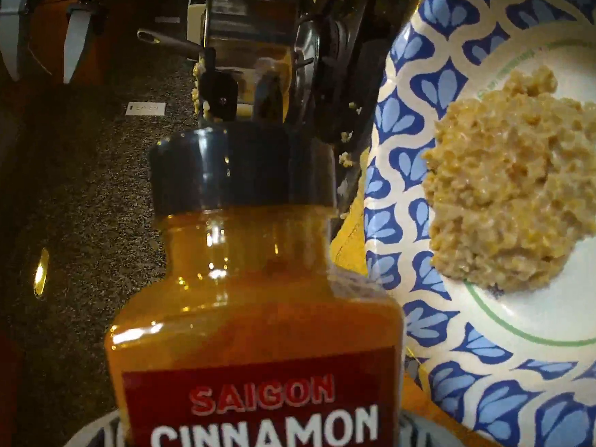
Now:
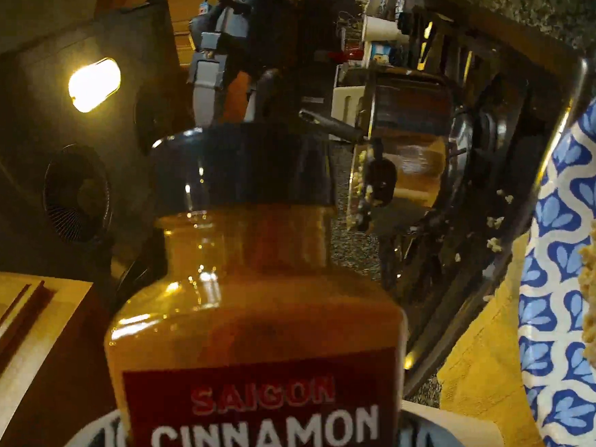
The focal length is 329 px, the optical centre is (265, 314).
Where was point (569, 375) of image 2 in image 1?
[418, 286]
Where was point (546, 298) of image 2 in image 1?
[390, 209]
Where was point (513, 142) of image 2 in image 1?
[356, 47]
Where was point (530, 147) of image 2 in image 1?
[375, 51]
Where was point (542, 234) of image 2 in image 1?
[383, 141]
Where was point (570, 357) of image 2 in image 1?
[418, 267]
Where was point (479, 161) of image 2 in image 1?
[328, 71]
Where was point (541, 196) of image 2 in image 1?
[380, 98]
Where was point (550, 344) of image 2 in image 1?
[397, 256]
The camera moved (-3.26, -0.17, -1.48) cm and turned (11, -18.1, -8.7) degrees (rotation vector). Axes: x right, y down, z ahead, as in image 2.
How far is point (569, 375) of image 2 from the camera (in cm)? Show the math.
Same point in image 1: (418, 286)
Lens distortion: too large to triangulate
Estimated depth ≈ 15.0 cm
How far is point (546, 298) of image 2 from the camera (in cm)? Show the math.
Same point in image 1: (390, 209)
Lens distortion: too large to triangulate
Estimated depth ≈ 17.0 cm
